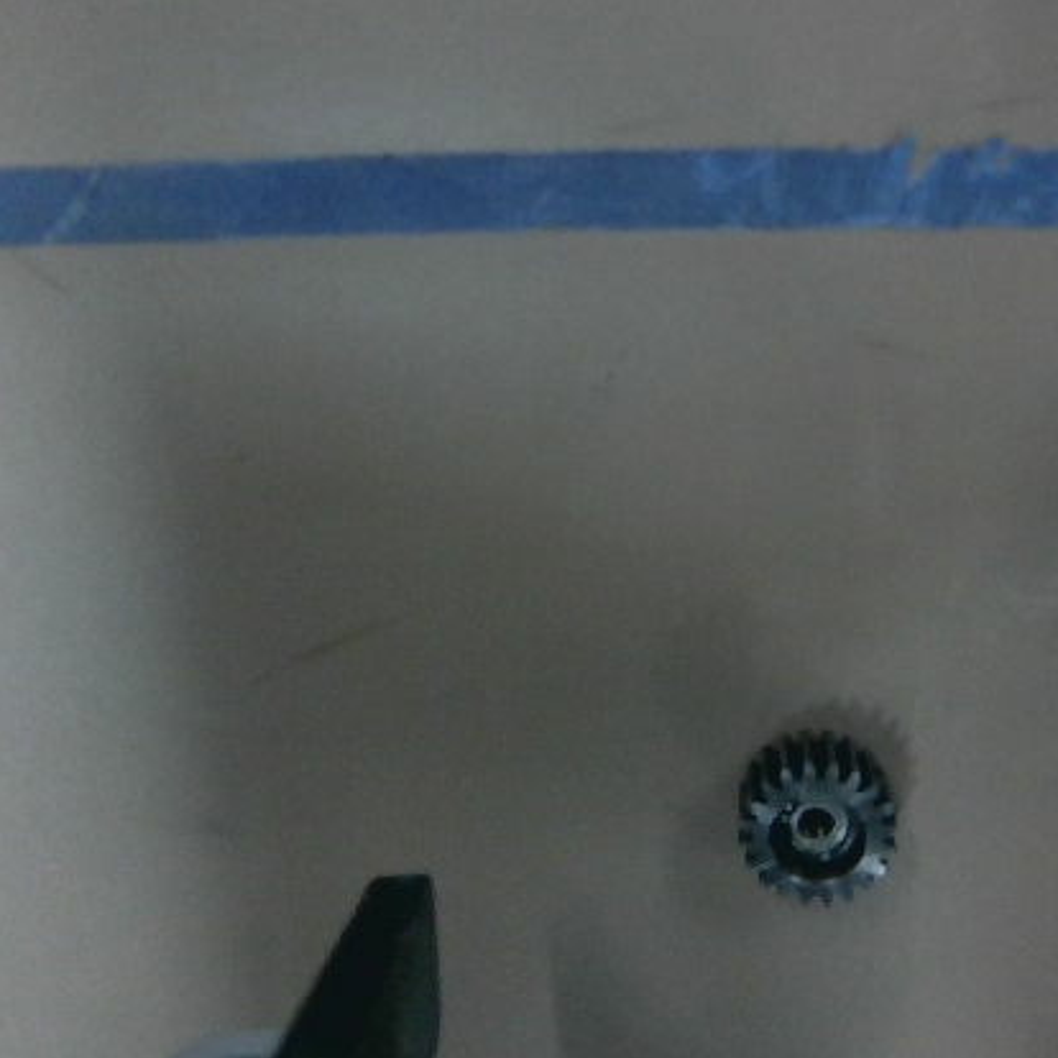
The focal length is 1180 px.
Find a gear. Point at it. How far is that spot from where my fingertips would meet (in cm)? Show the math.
Where the fingertips would meet: at (788, 893), depth ≈ 16.0 cm
Gear: at (819, 808), depth ≈ 16.5 cm
Ahead = object depth − fingertip depth = 16.5 − 16.0 = 0.5 cm
Right of the fingertips ≈ 0.5 cm
Down from the fingertips ≈ -1.0 cm
Straight-line distance = √(ahead² + right² + down²) = √(0.5² + 0.5² + (-1.0)²) = 1.2 cm
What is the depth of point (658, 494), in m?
0.161
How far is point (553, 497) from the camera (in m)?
0.161
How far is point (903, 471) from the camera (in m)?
0.159
